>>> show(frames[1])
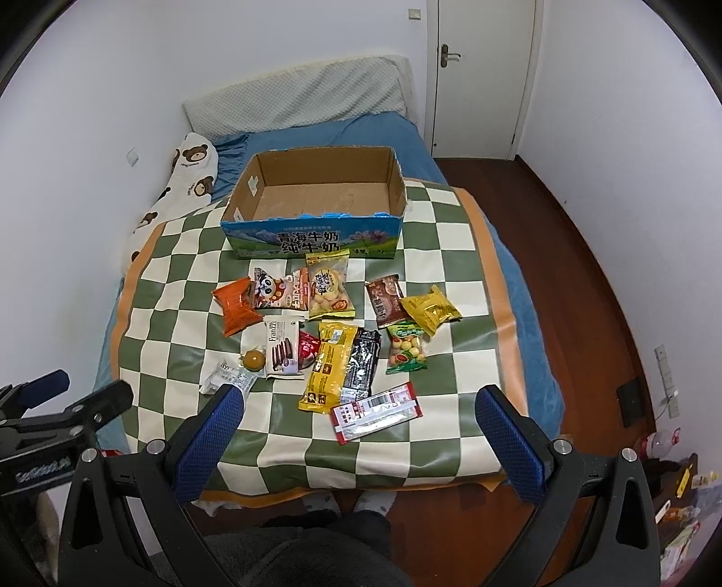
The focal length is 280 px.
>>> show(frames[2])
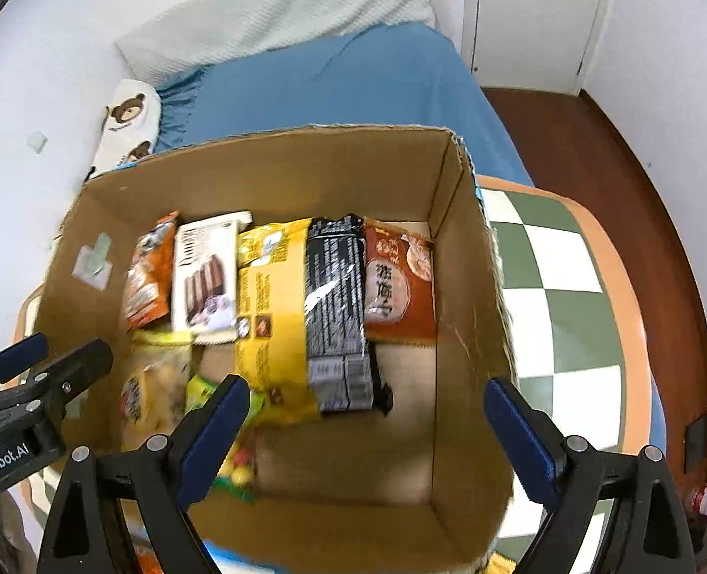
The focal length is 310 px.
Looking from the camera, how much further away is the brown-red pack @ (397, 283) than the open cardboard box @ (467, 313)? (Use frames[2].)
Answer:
44 mm
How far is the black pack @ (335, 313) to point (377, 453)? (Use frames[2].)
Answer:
105 mm
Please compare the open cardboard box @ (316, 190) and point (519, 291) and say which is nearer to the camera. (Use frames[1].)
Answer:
Point (519, 291)
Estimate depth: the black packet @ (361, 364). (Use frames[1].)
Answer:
438 mm
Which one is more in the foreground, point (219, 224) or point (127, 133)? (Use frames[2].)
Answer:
Point (219, 224)
